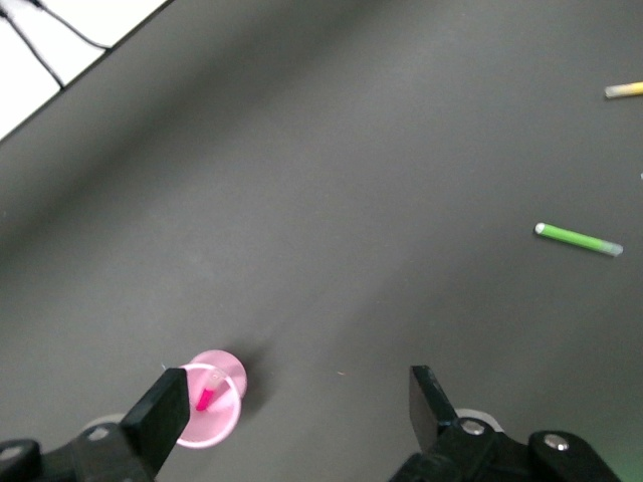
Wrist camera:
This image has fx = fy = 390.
**Question:** Looking at this photo, is the pink marker at pixel (206, 397) or pixel (473, 44) farther from where the picture was taken?
**Answer:** pixel (473, 44)

**Question:** At which pixel can you see the pink cup, and how far away, in metres?
**Answer:** (222, 428), 0.434 metres

